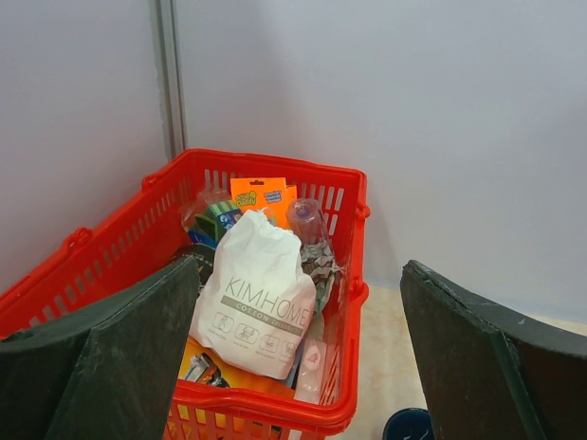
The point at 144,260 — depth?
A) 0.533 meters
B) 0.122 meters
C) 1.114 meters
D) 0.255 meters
A)
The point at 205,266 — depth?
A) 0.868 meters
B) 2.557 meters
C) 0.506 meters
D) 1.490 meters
C)
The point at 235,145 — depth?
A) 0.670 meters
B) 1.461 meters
A)
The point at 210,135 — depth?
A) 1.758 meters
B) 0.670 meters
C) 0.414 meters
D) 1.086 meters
B)
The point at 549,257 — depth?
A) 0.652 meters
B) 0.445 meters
A)
